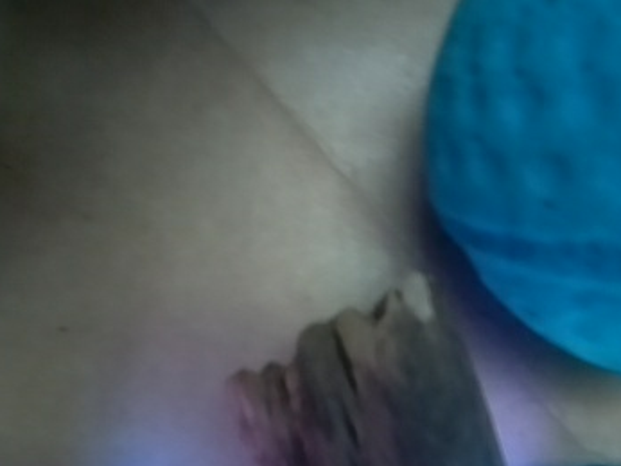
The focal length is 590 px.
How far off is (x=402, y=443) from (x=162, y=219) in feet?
0.125

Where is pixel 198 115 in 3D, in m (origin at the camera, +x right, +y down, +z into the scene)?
(-0.013, -0.014, 0.073)

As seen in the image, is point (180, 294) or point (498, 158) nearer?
point (498, 158)

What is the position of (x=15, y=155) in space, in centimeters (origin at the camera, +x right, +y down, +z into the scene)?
(-3.6, -1.0, 7.2)

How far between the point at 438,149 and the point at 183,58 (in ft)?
0.114

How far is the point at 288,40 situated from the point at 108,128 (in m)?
0.024

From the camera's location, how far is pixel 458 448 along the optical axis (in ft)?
0.208

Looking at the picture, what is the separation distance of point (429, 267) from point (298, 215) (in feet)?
0.054

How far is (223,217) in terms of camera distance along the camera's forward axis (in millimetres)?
71

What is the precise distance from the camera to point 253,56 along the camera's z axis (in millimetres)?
73

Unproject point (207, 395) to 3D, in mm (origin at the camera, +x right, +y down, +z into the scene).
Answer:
(-12, 19, 68)

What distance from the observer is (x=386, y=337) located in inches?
2.58

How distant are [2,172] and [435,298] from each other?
0.054 metres

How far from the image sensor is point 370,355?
0.065 meters

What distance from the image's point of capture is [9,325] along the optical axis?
0.227ft

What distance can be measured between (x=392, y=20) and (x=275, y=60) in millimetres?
15

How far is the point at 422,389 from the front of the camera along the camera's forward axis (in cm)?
6.4

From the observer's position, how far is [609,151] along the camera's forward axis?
0.040m

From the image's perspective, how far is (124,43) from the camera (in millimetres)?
74

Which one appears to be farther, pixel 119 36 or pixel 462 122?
pixel 119 36

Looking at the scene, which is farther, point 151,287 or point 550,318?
point 151,287
